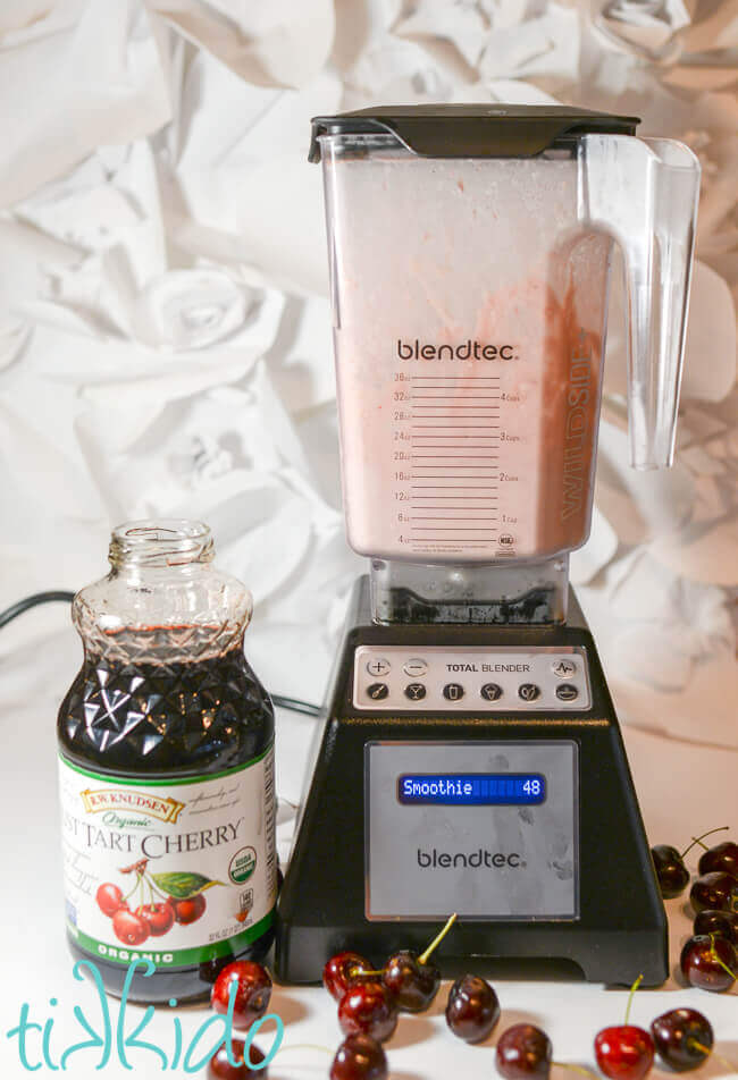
depth reading for the red cherry at [244, 992]: 793mm
Euclidean the glass juice bottle at [167, 769]–the blendtec blender at [481, 534]: 195mm
distance from camera to the glass juice bottle at [167, 769]: 791mm
distance from camera to the blendtec blender at [481, 534]: 876mm
the fresh cherry at [414, 975] distance to camera: 808mm
est. distance the clear plastic blender pitcher at [493, 337] to the fresh cherry at [414, 975]: 292mm
